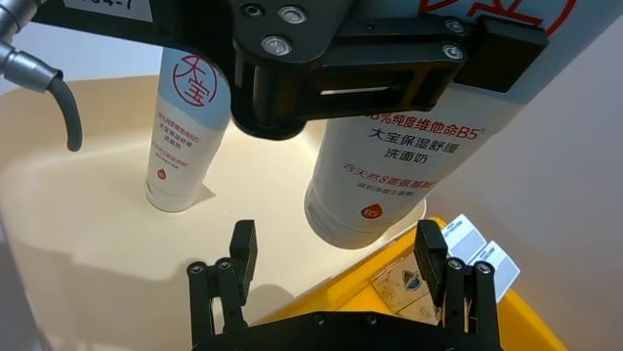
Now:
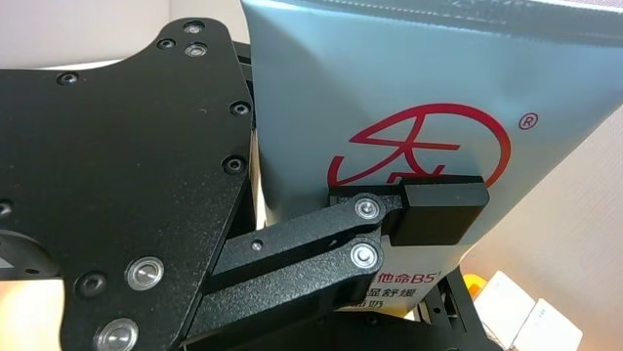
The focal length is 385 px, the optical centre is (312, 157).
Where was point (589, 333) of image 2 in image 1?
[524, 272]
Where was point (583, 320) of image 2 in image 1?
[522, 263]
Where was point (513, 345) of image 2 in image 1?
hidden
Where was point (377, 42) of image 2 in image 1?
out of view
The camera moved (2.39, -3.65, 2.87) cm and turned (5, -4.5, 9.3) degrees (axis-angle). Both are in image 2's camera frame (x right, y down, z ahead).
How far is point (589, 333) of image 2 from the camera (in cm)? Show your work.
In image 1: (524, 272)
Lens distortion: small
Without the rotation = (524, 272) rotated by (-5, 4.5, -9.3) degrees = (592, 275)
Shift in y = 275 − 333 = -58 px
Pixels from centre = 275 − 157 = 118 px
Depth = (focal length × move down − pixels from centre × move ahead) ÷ shift = (385 × (-3.65) − 118 × 2.87) ÷ (-58) = (-1405.25 − 338.66) ÷ (-58) = -1743.91 ÷ (-58) = 30.1 cm
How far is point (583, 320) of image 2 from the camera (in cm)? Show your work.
In image 1: (522, 263)
Lens distortion: small
Without the rotation = (522, 263) rotated by (-5, 4.5, -9.3) degrees = (588, 265)
Shift in y = 265 − 320 = -55 px
Pixels from centre = 265 − 157 = 108 px
Depth = (focal length × move down − pixels from centre × move ahead) ÷ shift = (385 × (-3.65) − 108 × 2.87) ÷ (-55) = (-1405.25 − 309.96) ÷ (-55) = -1715.21 ÷ (-55) = 31.2 cm
